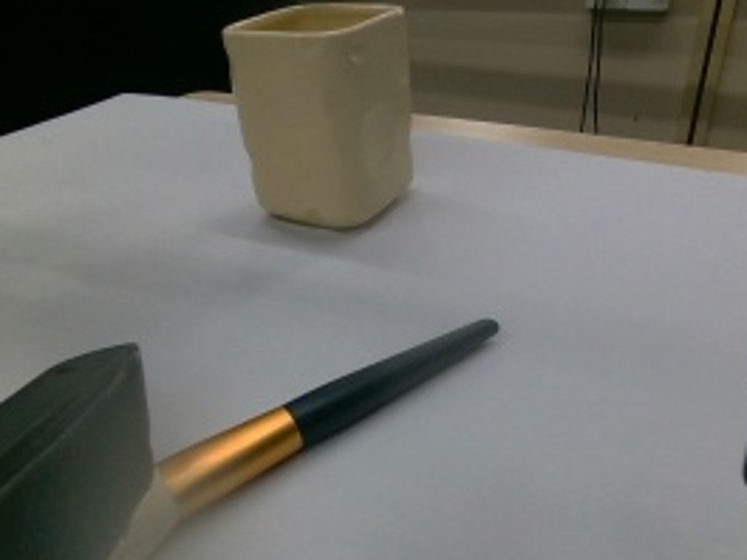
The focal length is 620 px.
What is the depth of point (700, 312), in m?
0.27
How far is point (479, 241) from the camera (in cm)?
33.8
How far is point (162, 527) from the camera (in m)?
0.19
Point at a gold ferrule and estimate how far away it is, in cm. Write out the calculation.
Pixel: (222, 462)
Endpoints: (171, 490), (295, 428)
Size in pixels = sqrt((295 - 171)^2 + (490 - 428)^2) = 139 px
Physical size ≈ 4.4 cm
Distance from the camera = focal length * physical size / size in pixels = 620 * 4.4 / 139 = 19.6 cm
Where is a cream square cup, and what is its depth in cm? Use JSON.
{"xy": [318, 55], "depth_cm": 29.8}
